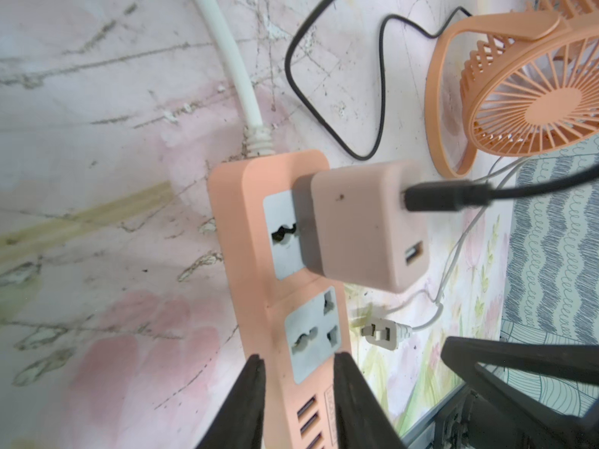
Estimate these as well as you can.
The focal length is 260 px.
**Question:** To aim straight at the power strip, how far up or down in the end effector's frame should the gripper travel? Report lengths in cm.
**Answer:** up by 0.9 cm

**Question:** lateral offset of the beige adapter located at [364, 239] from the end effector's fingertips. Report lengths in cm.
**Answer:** right by 2.1 cm

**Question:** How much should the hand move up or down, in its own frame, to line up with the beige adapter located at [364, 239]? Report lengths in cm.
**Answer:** up by 4.6 cm

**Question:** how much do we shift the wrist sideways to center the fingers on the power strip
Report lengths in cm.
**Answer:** left by 0.5 cm

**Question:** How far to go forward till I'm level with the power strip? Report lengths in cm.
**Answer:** approximately 2.2 cm

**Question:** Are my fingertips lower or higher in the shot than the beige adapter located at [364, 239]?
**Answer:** lower

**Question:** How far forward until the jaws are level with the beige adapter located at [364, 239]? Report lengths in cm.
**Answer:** approximately 0.9 cm

